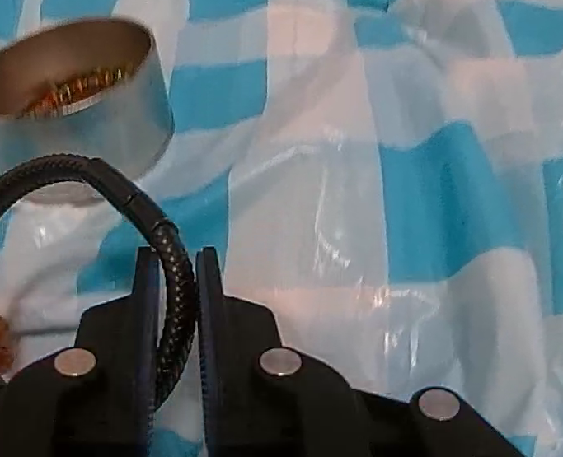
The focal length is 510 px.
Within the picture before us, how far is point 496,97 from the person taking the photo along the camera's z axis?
18.4cm

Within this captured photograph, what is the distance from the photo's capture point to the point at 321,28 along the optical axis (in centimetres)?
29.4

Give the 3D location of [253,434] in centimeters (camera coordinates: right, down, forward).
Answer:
(-0.3, 3.1, 7.3)

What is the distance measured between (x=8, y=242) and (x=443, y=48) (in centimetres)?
21.9

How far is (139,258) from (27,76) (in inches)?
7.73

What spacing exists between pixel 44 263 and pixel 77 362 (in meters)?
0.14

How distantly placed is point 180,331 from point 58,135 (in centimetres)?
12.5

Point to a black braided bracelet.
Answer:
[44, 240]

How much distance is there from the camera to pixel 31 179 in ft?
0.43

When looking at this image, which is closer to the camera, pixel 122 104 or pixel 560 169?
pixel 560 169

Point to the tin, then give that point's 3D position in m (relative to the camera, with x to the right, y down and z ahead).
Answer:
(77, 117), at (-0.084, -0.045, 0.192)

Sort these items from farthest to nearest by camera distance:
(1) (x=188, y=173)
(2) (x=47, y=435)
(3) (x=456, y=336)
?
(1) (x=188, y=173), (3) (x=456, y=336), (2) (x=47, y=435)

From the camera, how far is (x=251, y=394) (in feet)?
0.27

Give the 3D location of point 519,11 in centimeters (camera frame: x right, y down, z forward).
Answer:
(12.5, -10.1, 21.9)

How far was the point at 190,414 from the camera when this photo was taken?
160 millimetres

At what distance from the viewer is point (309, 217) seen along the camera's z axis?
0.590 ft

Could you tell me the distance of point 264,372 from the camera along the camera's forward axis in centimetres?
8.2

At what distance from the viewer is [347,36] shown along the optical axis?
9.68 inches

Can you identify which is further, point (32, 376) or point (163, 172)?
point (163, 172)
